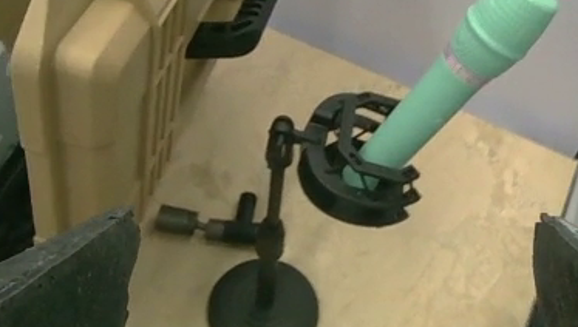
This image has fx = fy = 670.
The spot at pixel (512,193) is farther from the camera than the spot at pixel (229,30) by 32.7 centimetres.
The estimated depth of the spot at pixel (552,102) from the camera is 85.6 centimetres.
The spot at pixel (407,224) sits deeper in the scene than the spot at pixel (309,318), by 10.4 centimetres.
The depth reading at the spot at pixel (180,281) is 70.0 centimetres.
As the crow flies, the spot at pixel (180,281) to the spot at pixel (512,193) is 41.0 centimetres.
